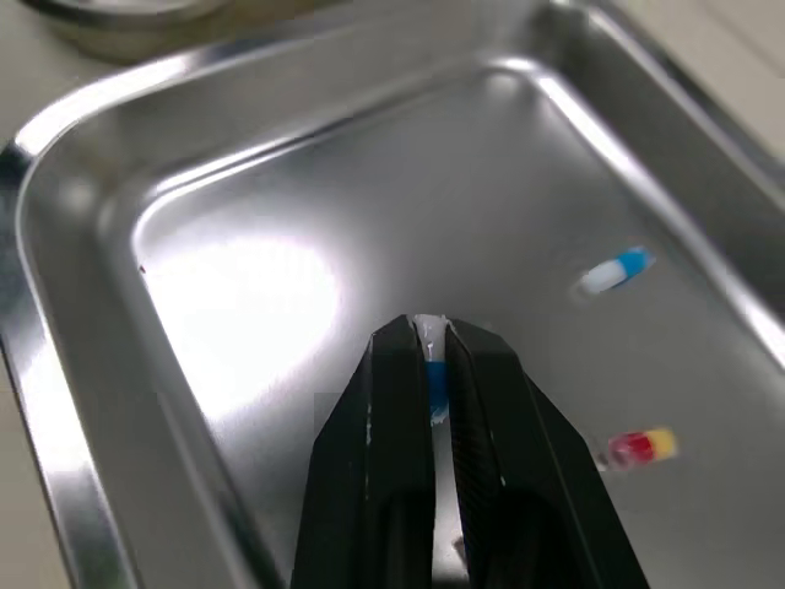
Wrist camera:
### If the gripper ignored the item closer to the image's bottom edge, which of the loose blue-white capsule located at [613, 274] or the loose red-yellow capsule located at [644, 448] would it pick?
the loose blue-white capsule

### Suppose another picture is butted against this photo's left edge. Is the loose red-yellow capsule located at [644, 448] nearer that shared border than the opposite edge?
no

### Suppose the arm on whichever side of the frame is closer handles the loose red-yellow capsule located at [644, 448]. Is that the left-side arm?
no

